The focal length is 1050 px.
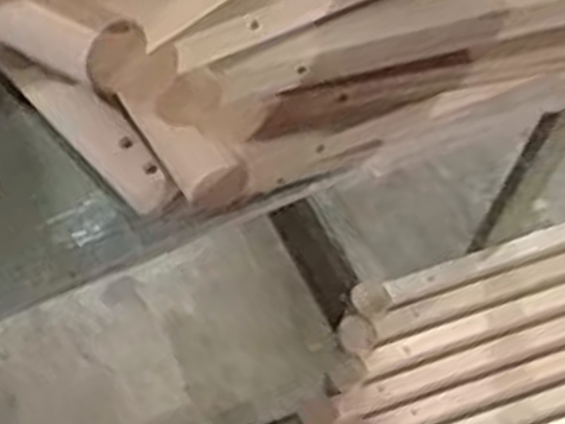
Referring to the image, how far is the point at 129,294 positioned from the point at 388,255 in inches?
14.98

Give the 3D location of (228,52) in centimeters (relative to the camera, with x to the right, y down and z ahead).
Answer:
(-3.0, -8.7, 57.5)

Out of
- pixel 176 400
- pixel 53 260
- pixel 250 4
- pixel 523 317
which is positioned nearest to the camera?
pixel 250 4

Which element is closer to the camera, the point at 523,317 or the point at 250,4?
the point at 250,4

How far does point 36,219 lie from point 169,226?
92 mm

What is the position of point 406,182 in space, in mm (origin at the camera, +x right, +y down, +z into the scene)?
(177, -45, 1621)

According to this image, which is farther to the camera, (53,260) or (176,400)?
(176,400)

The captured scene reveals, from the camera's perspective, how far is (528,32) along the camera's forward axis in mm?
628

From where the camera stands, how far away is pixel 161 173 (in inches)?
25.49

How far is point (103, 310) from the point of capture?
1.501m

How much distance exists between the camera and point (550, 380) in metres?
1.121

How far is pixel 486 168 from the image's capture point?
162.3 cm

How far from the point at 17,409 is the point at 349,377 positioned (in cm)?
57.2

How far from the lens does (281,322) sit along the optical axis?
1.551m

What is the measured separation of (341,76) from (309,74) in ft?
0.061

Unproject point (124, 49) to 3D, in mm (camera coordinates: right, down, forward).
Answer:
(-76, -80, 510)

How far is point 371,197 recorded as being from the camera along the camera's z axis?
1.602 m

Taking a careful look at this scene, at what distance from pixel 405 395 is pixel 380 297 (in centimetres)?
10.0

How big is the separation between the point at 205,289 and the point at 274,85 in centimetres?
96.1

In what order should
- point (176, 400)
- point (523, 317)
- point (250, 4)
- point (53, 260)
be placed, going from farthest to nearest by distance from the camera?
point (176, 400)
point (523, 317)
point (53, 260)
point (250, 4)

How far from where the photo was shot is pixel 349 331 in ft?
3.603

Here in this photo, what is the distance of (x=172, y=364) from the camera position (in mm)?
1483
